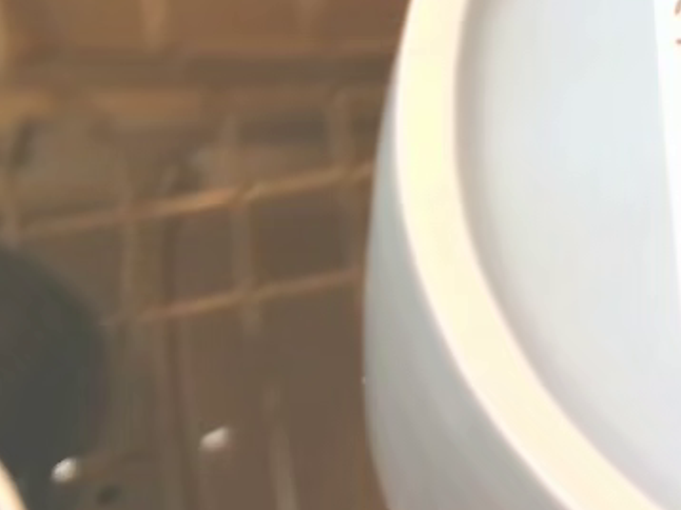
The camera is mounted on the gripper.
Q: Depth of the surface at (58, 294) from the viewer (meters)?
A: 0.323 meters
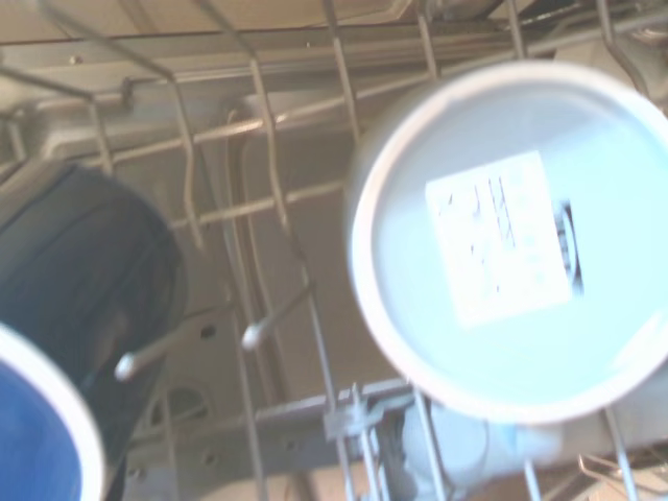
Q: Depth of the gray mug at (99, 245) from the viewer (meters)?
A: 0.194 meters
